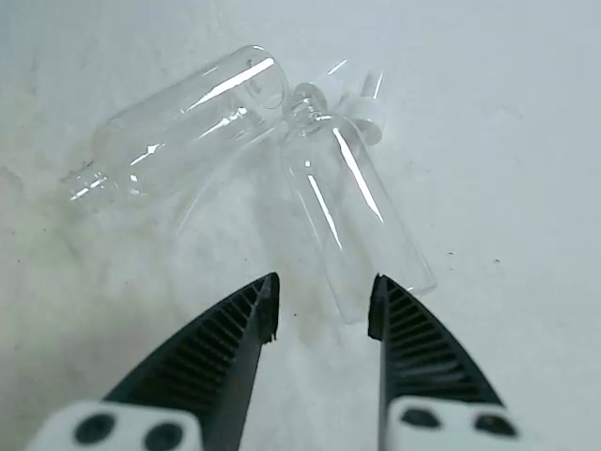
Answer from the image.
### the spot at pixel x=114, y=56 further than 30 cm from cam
no

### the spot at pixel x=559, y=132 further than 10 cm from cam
yes

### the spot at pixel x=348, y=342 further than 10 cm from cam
yes

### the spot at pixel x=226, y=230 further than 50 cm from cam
no

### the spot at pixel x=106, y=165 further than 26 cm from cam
no

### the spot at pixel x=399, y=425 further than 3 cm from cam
yes

